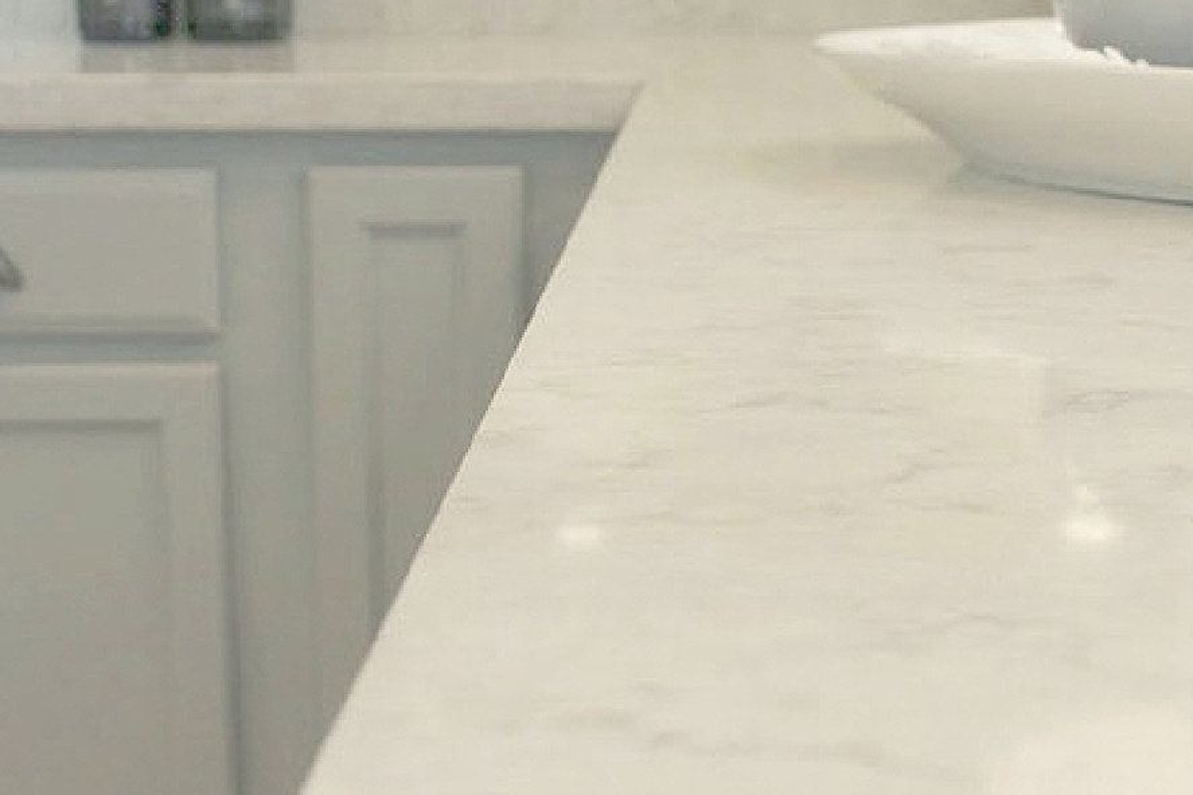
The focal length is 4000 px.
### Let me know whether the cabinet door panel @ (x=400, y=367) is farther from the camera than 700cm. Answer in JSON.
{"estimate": false}

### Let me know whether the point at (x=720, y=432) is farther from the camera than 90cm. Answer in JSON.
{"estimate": true}

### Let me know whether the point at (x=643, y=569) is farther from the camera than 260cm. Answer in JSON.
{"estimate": false}

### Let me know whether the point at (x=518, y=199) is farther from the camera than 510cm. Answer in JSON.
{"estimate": false}

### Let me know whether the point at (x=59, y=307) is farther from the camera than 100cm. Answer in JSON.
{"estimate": true}

